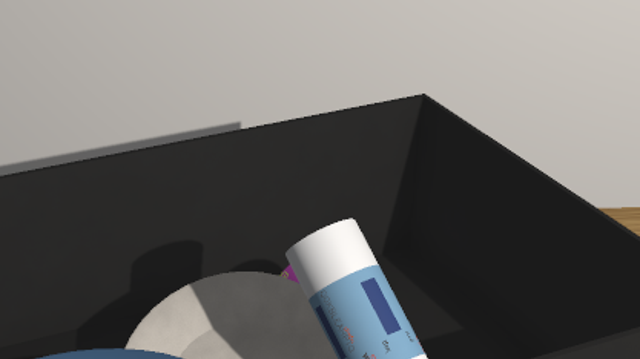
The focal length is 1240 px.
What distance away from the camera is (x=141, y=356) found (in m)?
1.01

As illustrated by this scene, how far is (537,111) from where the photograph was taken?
5.167 feet

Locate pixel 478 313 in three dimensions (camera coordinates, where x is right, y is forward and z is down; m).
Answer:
(0.146, 1.174, 0.125)

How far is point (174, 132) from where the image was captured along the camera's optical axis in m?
1.52

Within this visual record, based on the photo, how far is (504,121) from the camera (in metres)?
1.58

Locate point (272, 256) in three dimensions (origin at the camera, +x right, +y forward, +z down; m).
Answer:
(-0.046, 1.195, 0.074)

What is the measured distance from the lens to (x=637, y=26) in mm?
1539

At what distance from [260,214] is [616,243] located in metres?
0.33

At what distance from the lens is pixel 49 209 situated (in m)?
1.05

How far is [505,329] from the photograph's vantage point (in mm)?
1152

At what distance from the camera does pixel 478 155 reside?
1137 millimetres
